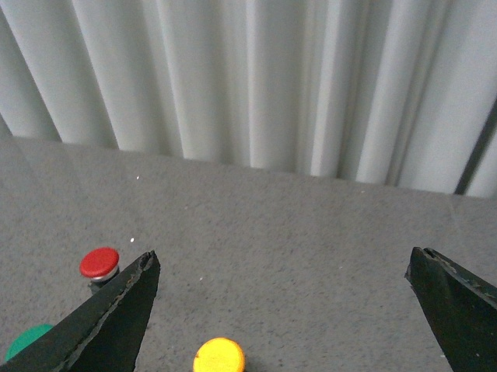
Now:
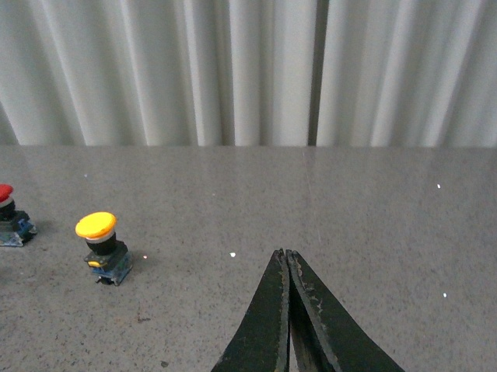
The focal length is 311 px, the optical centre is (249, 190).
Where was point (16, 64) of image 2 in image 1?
[125, 69]
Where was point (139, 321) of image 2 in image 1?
out of view
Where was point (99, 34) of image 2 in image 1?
[215, 39]
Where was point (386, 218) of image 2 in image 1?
out of view
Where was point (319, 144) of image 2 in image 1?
[471, 194]
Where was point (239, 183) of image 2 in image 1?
[371, 253]
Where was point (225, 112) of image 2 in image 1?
[350, 140]
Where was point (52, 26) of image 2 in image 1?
[165, 31]
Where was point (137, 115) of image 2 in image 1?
[243, 131]
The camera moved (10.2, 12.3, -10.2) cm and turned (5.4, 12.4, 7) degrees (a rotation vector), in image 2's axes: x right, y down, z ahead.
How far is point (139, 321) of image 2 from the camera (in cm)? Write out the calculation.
Match in image 1: out of view, so can't triangulate
Estimated depth ~ 30.4 cm
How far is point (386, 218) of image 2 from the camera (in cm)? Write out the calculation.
Match in image 1: out of view, so can't triangulate
Estimated depth ~ 44.4 cm
